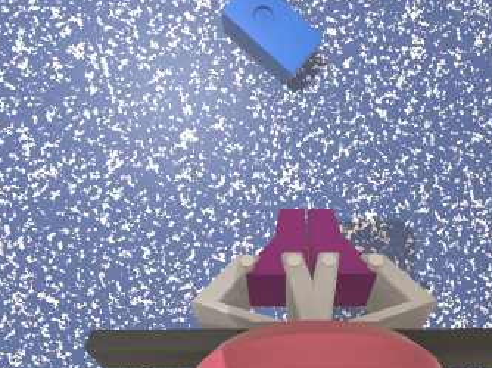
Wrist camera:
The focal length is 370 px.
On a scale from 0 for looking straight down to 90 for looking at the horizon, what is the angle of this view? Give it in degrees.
5 degrees

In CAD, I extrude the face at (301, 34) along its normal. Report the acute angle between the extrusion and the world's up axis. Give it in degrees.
0 degrees

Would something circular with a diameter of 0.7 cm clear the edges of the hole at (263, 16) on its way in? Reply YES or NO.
YES

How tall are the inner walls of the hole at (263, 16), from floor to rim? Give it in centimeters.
0.4 cm

